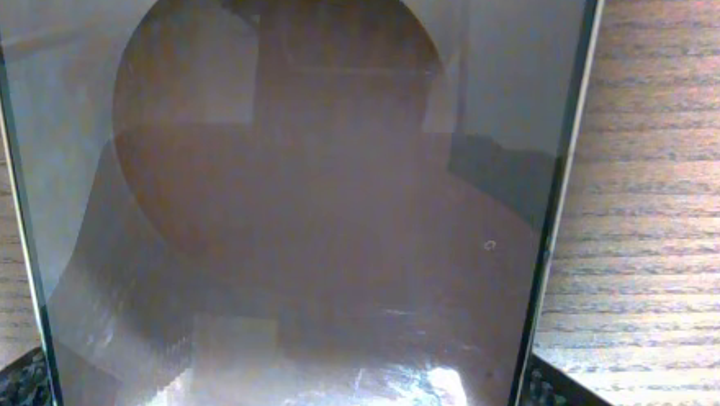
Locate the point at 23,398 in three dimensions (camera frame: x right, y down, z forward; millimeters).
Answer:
(-49, 28, 72)

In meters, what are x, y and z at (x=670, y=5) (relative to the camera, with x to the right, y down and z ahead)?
(0.043, -0.028, 0.079)

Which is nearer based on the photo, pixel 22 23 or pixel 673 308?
pixel 22 23

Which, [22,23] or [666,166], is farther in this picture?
[666,166]

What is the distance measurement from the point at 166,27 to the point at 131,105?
0.012m

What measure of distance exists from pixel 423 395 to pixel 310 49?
5.9cm

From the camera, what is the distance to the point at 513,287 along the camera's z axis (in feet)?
0.283

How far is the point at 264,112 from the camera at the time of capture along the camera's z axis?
0.240 feet

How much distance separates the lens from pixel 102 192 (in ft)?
0.243

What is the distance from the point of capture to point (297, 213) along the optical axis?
0.259ft

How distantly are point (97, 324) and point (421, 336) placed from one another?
0.170ft

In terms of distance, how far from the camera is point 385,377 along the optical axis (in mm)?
89

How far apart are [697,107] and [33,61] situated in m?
0.096

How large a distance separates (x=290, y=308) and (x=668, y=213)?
0.063 m

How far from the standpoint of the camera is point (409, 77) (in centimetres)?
7.4

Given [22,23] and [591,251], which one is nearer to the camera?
[22,23]

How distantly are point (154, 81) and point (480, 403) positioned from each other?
2.88 inches

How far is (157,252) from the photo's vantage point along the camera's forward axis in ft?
0.257

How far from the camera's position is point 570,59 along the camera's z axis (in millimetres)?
76

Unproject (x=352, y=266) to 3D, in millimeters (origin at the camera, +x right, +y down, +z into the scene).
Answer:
(-1, 10, 82)

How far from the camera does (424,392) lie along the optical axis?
0.091 metres
